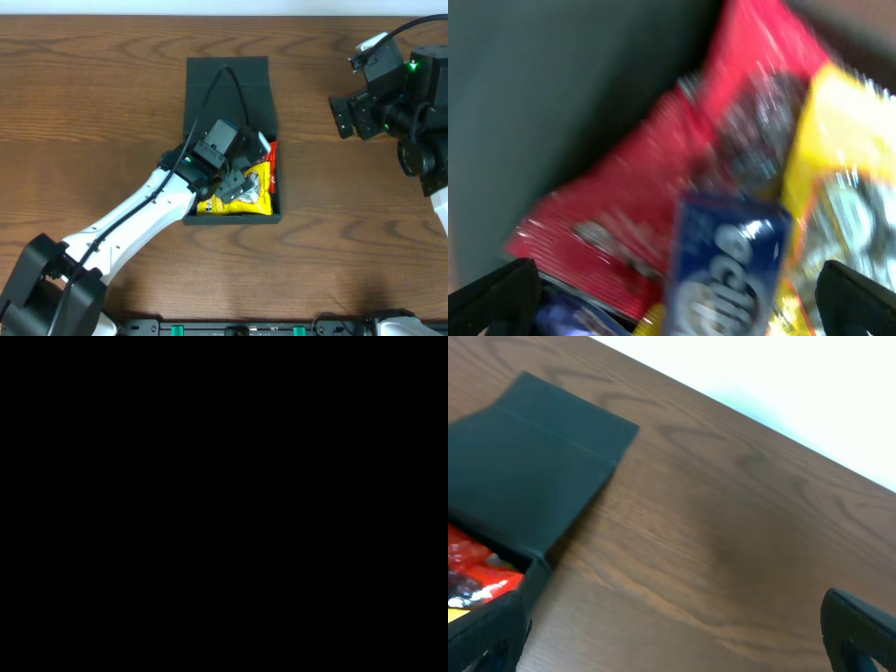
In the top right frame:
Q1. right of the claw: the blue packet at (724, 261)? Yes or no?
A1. Yes

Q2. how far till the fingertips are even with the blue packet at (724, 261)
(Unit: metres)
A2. Close to 0.010 metres.

